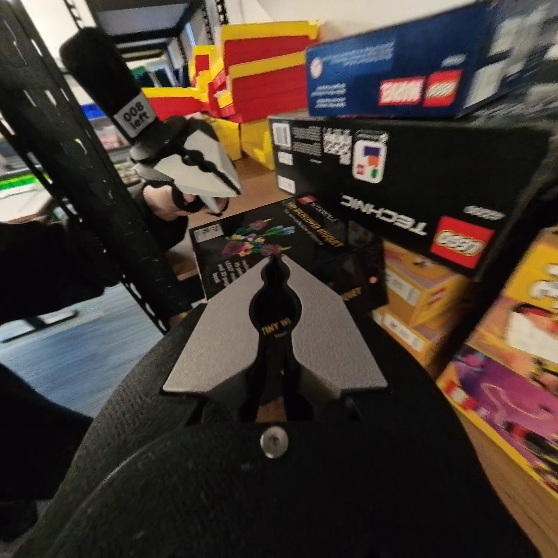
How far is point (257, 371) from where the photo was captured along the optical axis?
0.07 meters

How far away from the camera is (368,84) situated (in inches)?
6.28

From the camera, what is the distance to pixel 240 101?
2.229 feet

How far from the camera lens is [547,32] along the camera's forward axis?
6.15 inches

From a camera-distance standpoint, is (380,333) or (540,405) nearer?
(380,333)

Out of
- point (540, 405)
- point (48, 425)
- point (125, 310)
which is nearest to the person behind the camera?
point (540, 405)

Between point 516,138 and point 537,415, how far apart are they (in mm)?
155

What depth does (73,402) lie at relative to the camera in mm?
1488

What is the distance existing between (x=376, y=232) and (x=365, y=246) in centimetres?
5.8

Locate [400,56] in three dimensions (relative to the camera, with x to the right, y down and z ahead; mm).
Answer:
(72, -132, 139)

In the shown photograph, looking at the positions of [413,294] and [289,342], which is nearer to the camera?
[289,342]

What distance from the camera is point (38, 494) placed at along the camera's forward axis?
25.5 centimetres

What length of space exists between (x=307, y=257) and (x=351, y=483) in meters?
0.14

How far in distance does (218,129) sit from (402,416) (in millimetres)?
864

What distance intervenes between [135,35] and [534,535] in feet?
10.86

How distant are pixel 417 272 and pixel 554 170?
86 millimetres

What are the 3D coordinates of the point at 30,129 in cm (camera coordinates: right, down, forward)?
(-16.3, -9.8, 15.4)

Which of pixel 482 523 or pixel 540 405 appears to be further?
pixel 540 405

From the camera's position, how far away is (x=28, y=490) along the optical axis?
0.25 m

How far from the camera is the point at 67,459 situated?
0.954 feet

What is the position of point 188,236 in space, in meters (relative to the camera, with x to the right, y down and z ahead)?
(-0.178, -0.083, 0.459)

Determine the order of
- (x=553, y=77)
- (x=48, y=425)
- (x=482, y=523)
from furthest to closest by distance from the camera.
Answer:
(x=48, y=425), (x=553, y=77), (x=482, y=523)

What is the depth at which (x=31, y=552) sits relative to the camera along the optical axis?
1.57 inches
